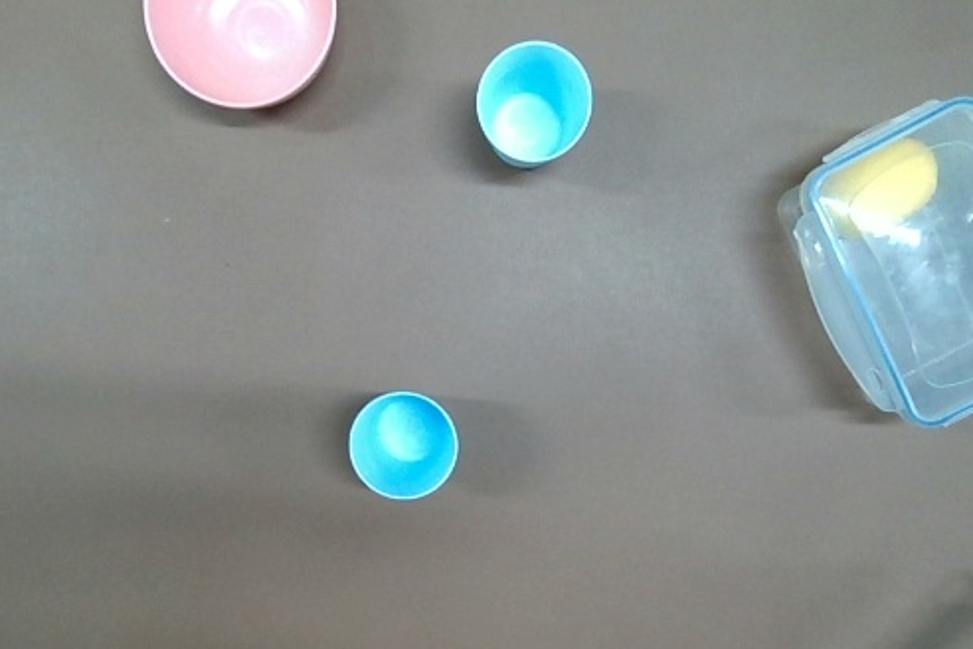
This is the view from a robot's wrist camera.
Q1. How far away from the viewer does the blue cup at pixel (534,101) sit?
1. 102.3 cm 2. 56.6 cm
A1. 2

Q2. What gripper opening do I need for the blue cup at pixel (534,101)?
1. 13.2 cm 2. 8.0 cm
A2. 2

